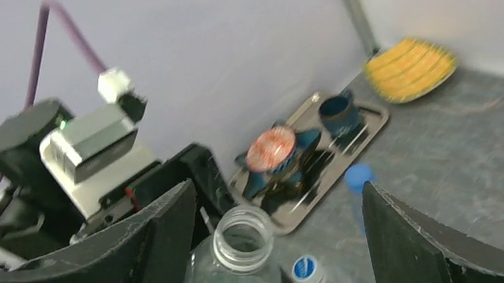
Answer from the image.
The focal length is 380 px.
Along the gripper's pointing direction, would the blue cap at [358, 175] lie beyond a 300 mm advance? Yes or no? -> No
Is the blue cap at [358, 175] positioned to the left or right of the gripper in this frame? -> Right
